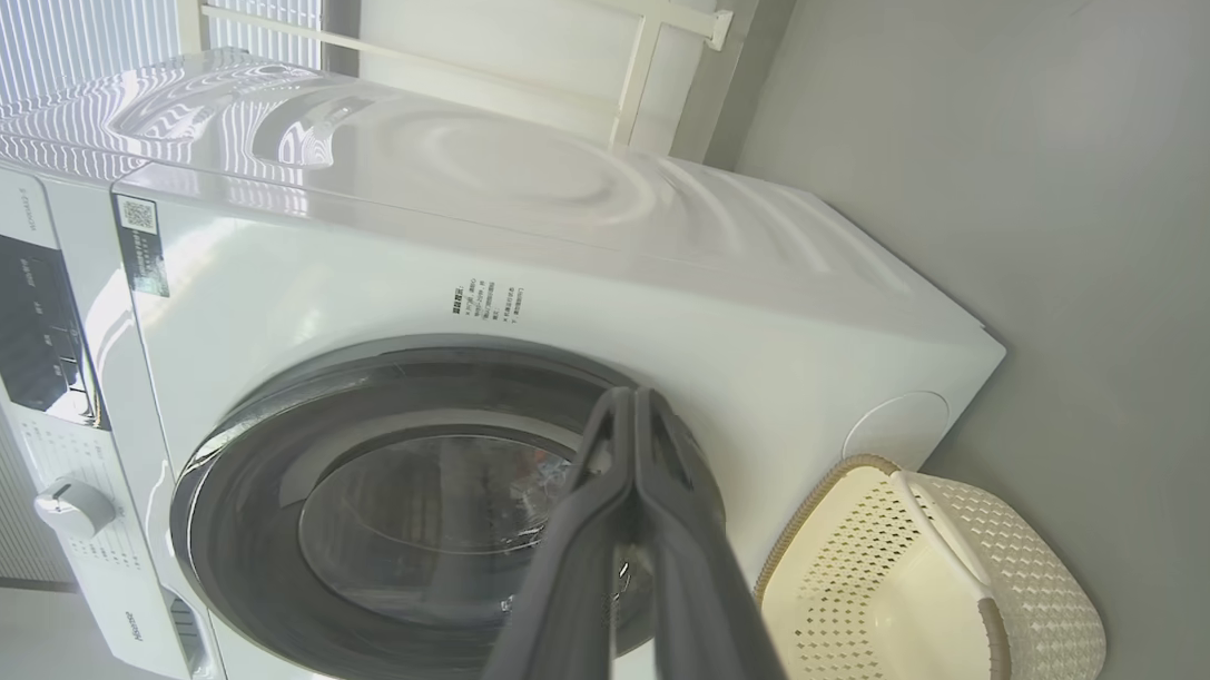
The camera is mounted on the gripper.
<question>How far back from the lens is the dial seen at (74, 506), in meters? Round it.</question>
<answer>Roughly 0.43 meters.</answer>
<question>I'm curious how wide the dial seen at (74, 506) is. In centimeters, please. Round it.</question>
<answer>Something like 5 centimeters.</answer>
